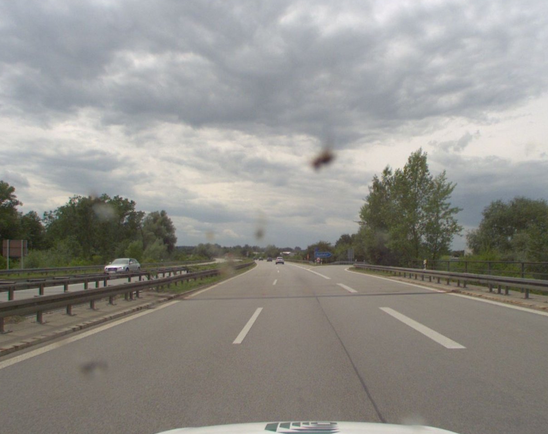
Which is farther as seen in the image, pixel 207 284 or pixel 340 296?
pixel 207 284

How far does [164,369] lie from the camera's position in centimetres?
627

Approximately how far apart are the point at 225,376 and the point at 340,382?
156 cm

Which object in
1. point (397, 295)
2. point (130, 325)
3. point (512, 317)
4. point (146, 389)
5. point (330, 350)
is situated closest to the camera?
point (146, 389)

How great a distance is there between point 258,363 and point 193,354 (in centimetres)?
127

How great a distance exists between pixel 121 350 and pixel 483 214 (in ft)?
235

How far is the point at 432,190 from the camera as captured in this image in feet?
126

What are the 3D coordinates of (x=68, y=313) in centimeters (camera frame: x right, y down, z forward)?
(-546, 256, 1192)

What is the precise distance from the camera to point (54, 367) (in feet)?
22.0

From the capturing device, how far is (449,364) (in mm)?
5874

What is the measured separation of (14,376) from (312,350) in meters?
4.40

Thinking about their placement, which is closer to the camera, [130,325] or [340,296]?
[130,325]

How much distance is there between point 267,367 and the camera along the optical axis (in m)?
6.17

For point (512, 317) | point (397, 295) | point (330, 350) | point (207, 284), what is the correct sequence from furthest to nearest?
point (207, 284) → point (397, 295) → point (512, 317) → point (330, 350)

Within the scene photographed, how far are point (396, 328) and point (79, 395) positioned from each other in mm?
6334

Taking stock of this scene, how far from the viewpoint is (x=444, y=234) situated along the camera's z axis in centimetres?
3798

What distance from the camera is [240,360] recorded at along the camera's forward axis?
6661mm

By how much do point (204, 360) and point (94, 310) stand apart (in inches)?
289

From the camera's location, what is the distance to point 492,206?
69.7 metres

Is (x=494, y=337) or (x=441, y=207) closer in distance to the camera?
(x=494, y=337)

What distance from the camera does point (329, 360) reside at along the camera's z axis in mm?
6431

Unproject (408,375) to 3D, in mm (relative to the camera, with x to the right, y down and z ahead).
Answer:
(1743, 2005, 5438)

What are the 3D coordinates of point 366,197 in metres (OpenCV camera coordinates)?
(10.17, -1.94, 47.73)
